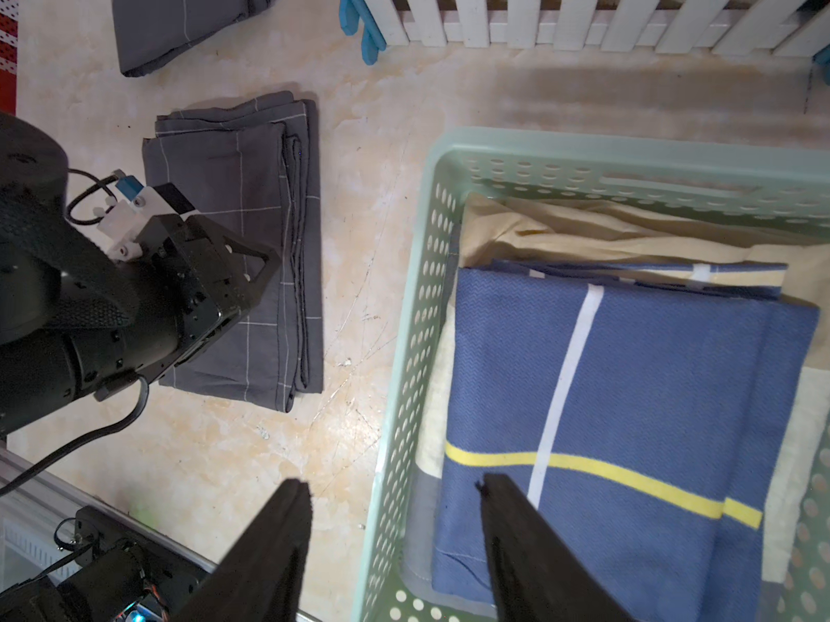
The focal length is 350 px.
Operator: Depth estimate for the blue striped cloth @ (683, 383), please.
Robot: 18.6 cm.
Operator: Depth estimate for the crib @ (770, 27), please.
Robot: 18.7 cm.
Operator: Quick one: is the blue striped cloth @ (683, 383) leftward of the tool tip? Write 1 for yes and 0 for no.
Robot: 0
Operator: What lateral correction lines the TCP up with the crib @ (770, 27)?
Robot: Right: 20.4 cm.
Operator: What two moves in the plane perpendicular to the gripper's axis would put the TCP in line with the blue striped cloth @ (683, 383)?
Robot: Right: 15.7 cm / down: 2.9 cm.
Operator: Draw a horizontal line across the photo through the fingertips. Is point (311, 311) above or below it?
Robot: Above.
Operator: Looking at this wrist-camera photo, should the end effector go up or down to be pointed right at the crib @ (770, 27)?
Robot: Up.
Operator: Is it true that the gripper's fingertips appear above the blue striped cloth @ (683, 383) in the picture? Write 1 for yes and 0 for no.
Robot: 0.
